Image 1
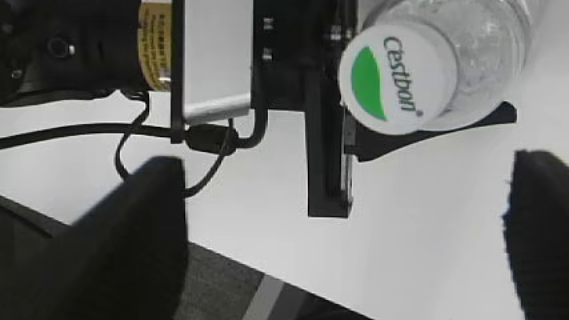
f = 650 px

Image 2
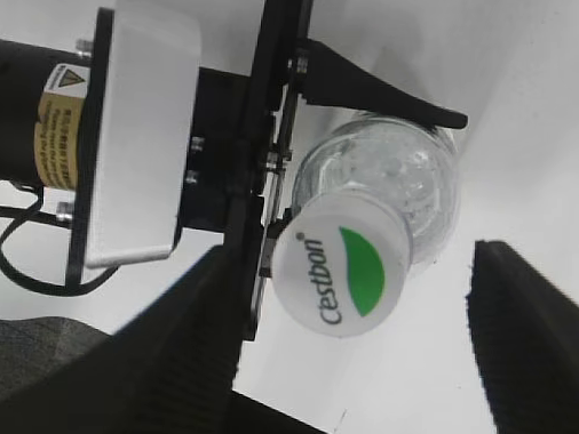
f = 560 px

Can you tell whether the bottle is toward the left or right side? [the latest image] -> right
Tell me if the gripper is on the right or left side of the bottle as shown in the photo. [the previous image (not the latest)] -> left
